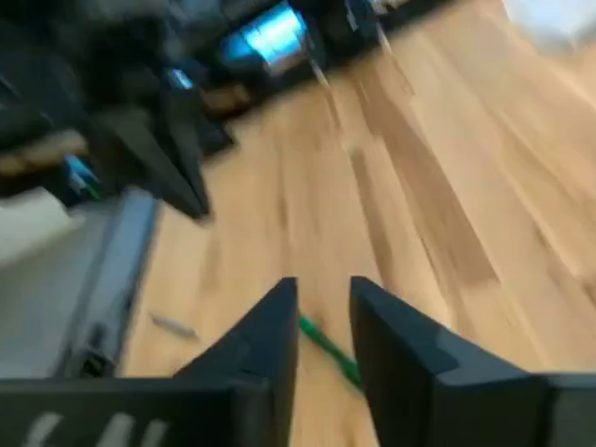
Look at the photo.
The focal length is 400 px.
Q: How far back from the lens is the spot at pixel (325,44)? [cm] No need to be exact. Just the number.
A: 63
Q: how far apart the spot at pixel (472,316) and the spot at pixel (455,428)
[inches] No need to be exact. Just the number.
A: 11
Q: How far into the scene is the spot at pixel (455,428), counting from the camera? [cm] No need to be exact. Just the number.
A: 5
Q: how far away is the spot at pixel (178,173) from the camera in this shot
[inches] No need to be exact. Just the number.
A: 9
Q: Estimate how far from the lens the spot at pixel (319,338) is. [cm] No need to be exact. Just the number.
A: 35
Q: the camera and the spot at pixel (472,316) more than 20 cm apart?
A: yes
